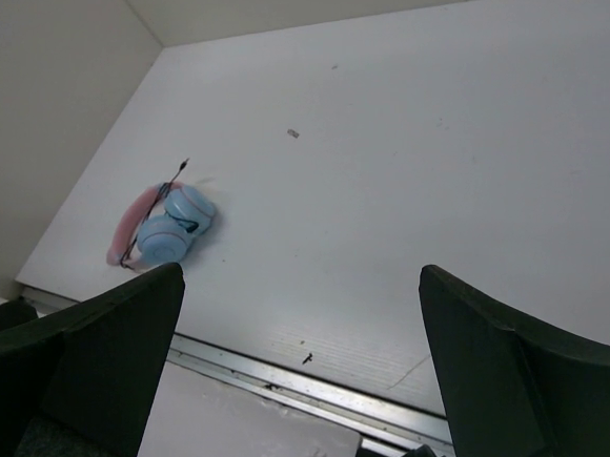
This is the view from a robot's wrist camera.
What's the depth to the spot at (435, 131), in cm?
The z-distance from the camera to the spot at (435, 131) is 62.2 centimeters.

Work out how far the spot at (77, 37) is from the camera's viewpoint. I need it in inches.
The depth of the spot at (77, 37) is 37.0 inches.

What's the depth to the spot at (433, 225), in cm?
Looking through the camera, the spot at (433, 225) is about 54.9 centimeters away.

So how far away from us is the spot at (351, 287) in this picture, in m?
In camera coordinates, the spot at (351, 287) has a depth of 0.554 meters.

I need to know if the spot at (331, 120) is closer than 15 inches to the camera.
No

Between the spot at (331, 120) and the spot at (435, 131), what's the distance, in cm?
Measured in 3D, the distance from the spot at (331, 120) to the spot at (435, 131) is 18.9 centimeters.

